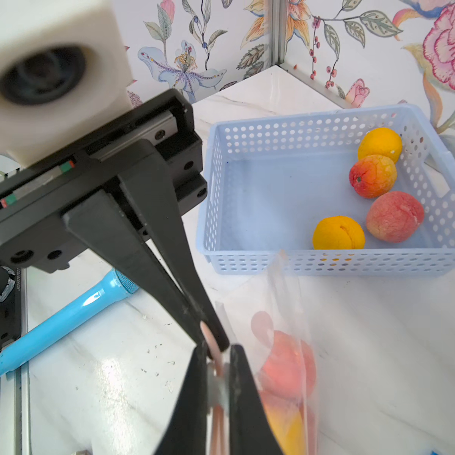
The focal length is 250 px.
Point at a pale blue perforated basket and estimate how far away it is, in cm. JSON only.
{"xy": [411, 260], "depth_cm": 30.6}
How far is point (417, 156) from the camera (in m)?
0.397
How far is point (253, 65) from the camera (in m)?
0.733
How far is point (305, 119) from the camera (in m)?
0.440
